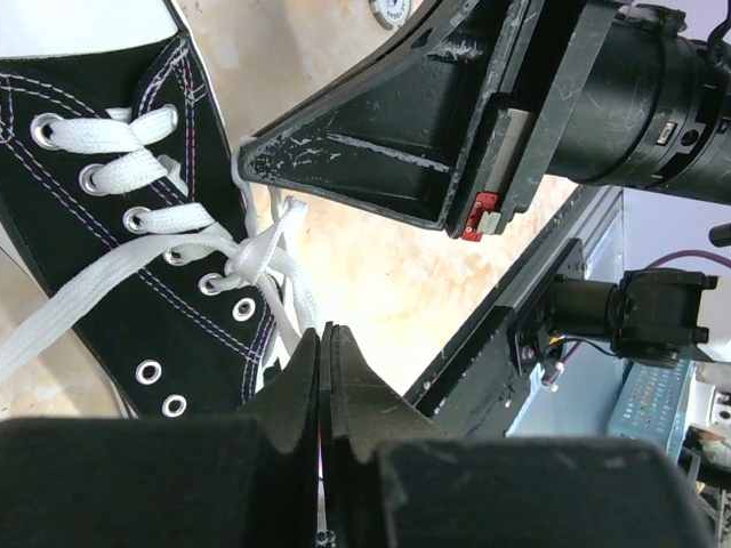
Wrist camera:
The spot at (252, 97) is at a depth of 8.8 in.
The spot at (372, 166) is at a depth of 7.4 in.
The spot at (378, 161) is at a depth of 7.4 in.
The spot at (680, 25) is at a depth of 7.1 in.
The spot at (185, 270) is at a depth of 6.4 in.
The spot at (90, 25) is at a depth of 5.2 in.
